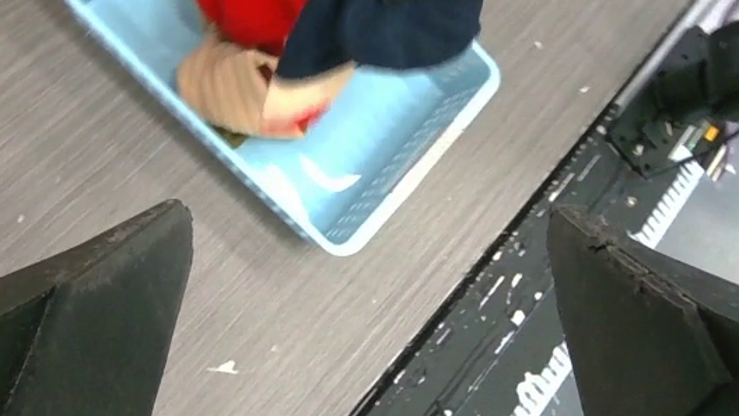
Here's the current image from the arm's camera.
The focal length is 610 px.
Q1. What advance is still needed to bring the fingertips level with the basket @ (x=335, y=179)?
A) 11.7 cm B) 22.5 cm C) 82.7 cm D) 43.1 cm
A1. B

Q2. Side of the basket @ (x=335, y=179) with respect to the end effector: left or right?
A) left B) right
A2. A

